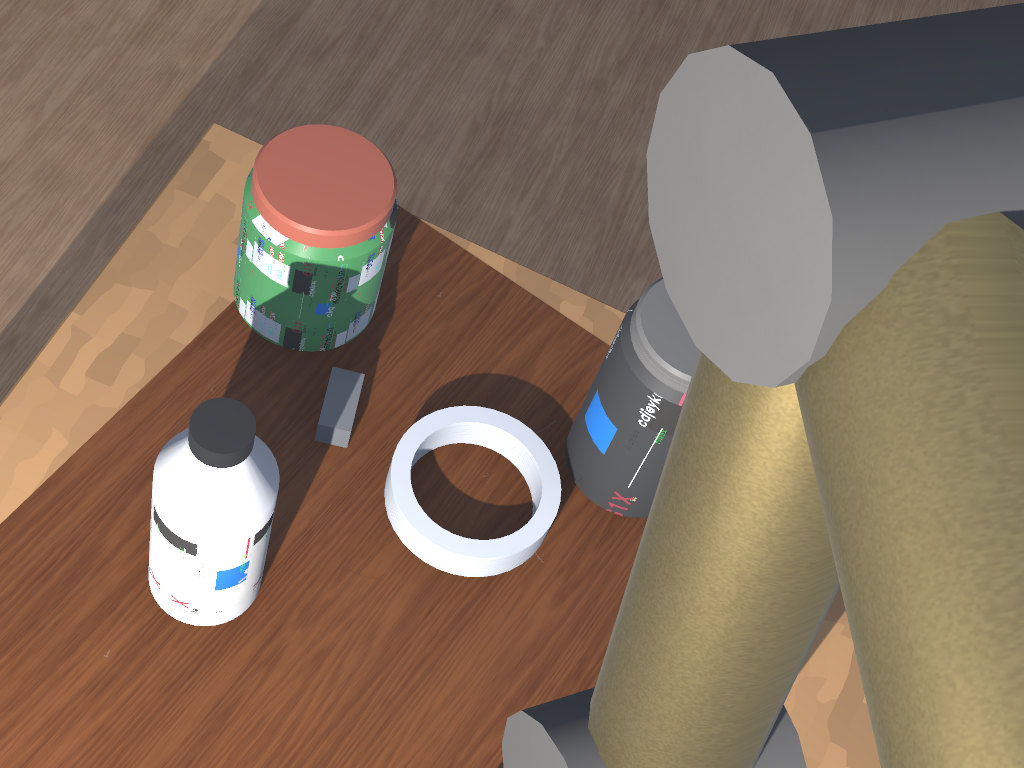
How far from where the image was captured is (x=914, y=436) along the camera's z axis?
34.0 cm

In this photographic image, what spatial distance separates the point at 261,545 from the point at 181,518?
0.186 feet

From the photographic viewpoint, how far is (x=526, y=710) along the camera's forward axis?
0.59 metres

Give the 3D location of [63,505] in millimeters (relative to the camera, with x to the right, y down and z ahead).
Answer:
(-243, 66, 831)

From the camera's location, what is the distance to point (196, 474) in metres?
0.71

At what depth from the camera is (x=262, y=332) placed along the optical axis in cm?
90.6

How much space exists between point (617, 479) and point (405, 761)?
0.20 m

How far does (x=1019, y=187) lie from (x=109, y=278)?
2.169ft

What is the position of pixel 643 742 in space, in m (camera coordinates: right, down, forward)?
(0.046, 0.126, 0.540)

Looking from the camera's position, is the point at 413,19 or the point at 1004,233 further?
the point at 413,19

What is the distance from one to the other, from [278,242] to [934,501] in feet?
1.83

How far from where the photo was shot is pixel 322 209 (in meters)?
0.83

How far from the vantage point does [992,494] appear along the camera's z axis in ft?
1.08

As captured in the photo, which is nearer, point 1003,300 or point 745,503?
point 1003,300

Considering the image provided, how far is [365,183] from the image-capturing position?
2.782 ft

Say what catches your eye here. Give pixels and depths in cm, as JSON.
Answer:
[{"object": "bottle", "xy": [211, 515], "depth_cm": 71.8}, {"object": "block", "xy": [339, 407], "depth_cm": 88.0}]

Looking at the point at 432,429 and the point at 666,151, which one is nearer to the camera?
the point at 666,151

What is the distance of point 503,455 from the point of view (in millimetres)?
908
